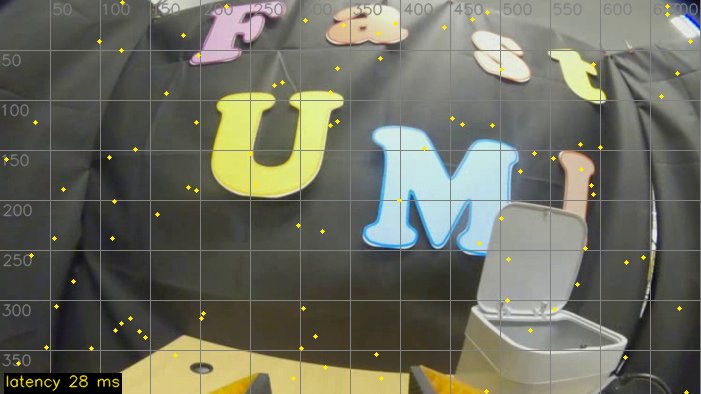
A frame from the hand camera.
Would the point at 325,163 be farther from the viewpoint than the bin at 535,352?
yes

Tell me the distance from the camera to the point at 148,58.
825 mm

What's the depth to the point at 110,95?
799 mm

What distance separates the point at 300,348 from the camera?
683 mm

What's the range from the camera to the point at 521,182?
711 mm

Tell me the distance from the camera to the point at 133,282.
707 mm

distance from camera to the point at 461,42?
791 mm

